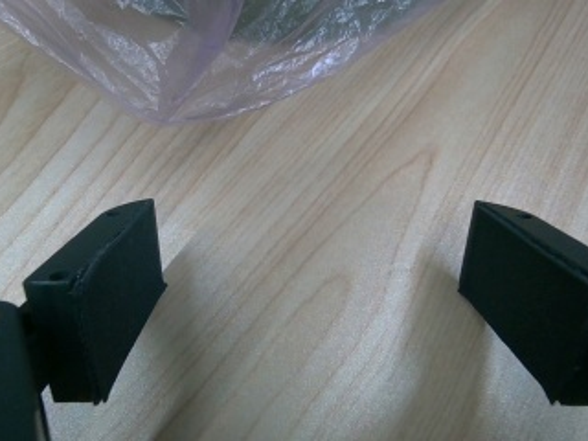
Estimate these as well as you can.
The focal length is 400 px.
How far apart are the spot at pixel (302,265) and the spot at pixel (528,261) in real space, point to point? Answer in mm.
53 millimeters.
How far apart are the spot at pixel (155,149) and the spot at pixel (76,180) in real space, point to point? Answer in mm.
24 millimeters.
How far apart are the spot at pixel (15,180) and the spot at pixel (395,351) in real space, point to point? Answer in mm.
116 millimeters.
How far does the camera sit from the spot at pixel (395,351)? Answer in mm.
96 millimeters.
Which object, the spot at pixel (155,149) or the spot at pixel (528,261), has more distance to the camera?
The spot at pixel (155,149).
